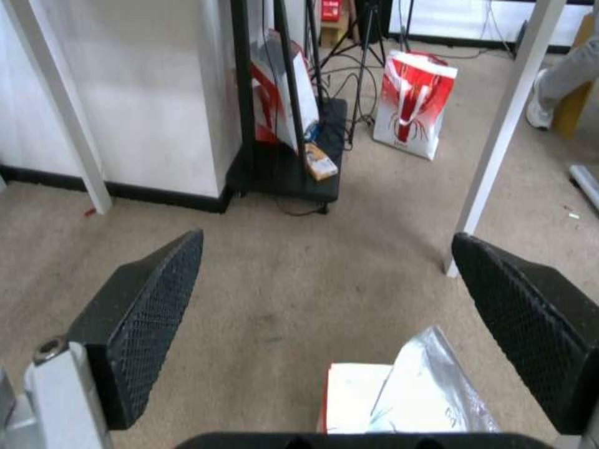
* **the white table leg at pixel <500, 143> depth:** 0.71m.
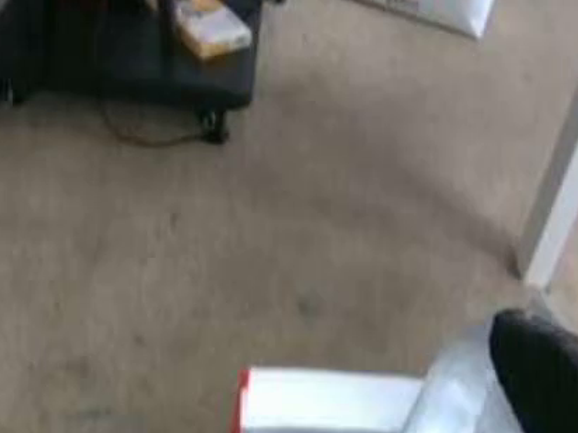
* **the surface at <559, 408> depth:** 0.11m.
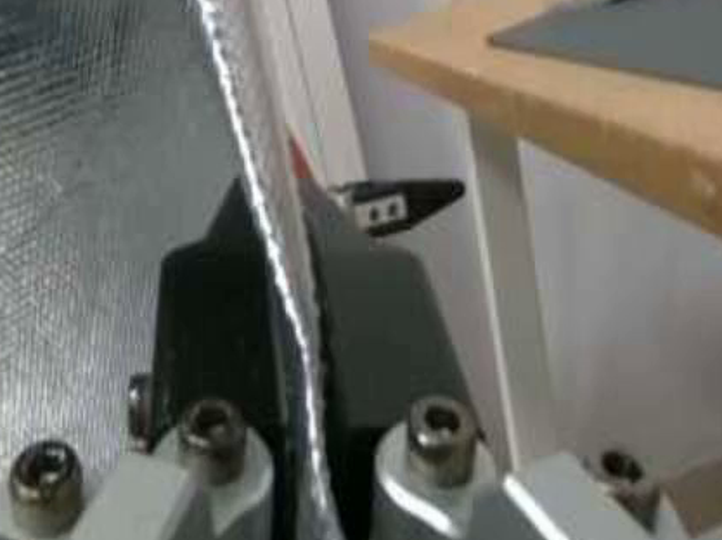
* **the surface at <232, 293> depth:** 0.11m.
